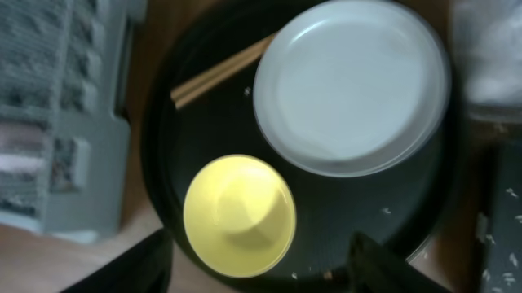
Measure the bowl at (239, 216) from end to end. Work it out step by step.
Actual size ≈ 12.8 cm
Opposite edges: (239, 155), (239, 277)
Apparent size = 277 - 155 = 122 px
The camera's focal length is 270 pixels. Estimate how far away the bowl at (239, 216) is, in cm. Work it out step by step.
Depth = focal length · actual size / apparent size = 270 · 12.8 / 122 = 28.3 cm
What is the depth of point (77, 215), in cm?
32.0
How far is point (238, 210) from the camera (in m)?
0.307
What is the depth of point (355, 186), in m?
0.279
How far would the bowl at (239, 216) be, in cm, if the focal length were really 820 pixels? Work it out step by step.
Depth = focal length · actual size / apparent size = 820 · 12.8 / 122 = 86.0 cm
